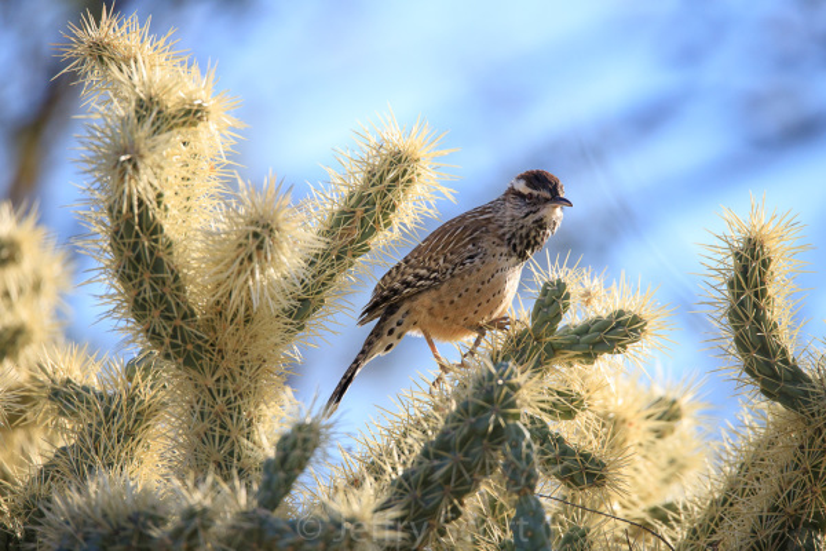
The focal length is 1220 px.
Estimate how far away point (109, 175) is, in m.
0.427
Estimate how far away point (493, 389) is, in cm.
40.4
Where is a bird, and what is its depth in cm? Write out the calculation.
Location: (460, 274)
Opposite edges: (325, 407), (562, 186)
Size in pixels = sqrt((562 - 325)**2 + (407 - 186)**2) = 324 px
Real size ~ 16.5 cm
Depth = focal length * real size / size in pixels = 1220 * 16.5 / 324 = 62.1 cm
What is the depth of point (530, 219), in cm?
63.1
